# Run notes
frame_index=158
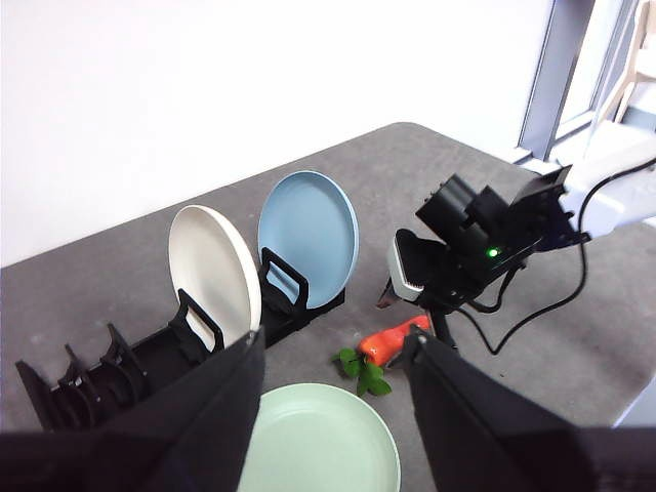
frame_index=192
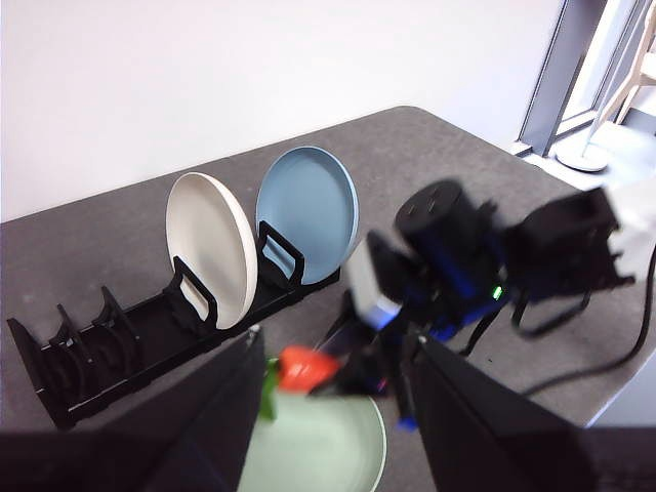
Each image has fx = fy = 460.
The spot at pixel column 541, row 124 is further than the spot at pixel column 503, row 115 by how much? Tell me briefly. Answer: The gap is 88.8 centimeters.
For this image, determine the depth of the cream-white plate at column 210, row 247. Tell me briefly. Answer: Roughly 62.7 centimeters from the viewpoint.
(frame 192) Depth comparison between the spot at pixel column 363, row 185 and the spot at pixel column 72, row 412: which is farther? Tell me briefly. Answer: The spot at pixel column 363, row 185, by depth.
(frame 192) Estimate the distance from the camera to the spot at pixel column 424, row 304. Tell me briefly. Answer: 36.2 centimeters, roughly.
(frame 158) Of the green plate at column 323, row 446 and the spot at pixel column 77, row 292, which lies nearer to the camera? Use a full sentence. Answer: The green plate at column 323, row 446 is nearer the lens.
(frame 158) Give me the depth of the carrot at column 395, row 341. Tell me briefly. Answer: 61.6 centimeters, roughly.
